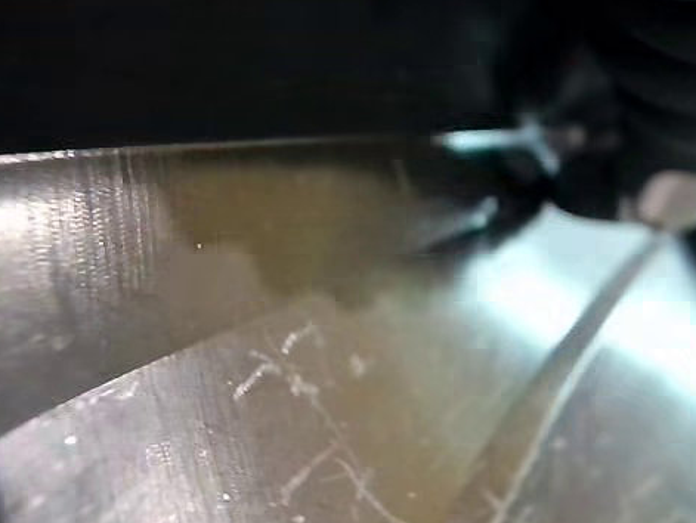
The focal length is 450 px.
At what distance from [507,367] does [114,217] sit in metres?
0.07

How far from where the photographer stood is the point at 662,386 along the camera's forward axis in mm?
131

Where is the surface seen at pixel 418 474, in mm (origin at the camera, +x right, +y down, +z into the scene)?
(10, 30, 64)

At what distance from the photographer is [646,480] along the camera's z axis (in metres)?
0.11

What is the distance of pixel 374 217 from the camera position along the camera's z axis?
0.07 m

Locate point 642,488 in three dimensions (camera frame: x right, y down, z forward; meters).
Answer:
(0.068, 0.053, 0.103)

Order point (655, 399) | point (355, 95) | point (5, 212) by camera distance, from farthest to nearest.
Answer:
point (655, 399) > point (355, 95) > point (5, 212)

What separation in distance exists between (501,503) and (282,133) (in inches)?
2.57

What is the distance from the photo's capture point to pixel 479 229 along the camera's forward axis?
7.8cm

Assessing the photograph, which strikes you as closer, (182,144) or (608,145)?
(182,144)

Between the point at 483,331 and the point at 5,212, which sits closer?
the point at 5,212

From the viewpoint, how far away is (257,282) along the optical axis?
0.180ft

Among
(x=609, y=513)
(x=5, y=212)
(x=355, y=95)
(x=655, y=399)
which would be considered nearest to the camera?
(x=5, y=212)

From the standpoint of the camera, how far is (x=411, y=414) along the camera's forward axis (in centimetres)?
6.5

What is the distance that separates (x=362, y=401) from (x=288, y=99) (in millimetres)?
41

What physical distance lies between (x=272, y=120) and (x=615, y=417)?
10.2 centimetres

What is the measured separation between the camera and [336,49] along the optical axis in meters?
0.06

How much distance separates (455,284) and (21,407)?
5.7cm

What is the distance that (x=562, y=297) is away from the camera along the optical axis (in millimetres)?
92

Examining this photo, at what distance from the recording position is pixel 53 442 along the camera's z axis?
0.04 m

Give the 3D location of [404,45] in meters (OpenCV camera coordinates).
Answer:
(0.008, -0.032, 0.064)

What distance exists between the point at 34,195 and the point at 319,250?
3.1 centimetres
